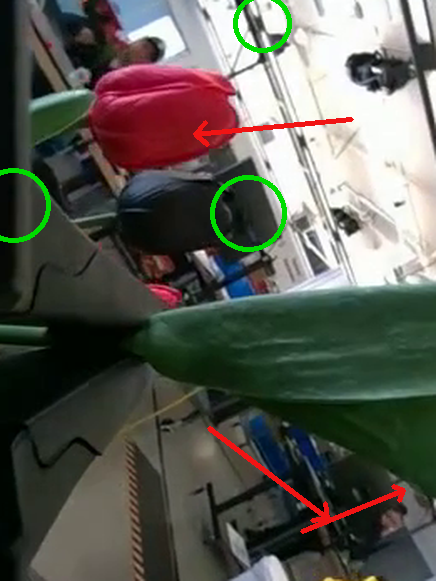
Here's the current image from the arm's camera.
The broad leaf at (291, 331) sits 0.09 m from the camera.
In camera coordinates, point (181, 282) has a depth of 3.49 m.
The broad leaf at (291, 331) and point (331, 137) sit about 5.61 m from each other.
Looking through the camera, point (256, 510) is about 4.76 m away.
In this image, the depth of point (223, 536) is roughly 3.99 m.
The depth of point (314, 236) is 5.47 m.
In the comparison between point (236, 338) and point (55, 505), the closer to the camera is point (55, 505).
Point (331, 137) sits 5.37 m from the camera.
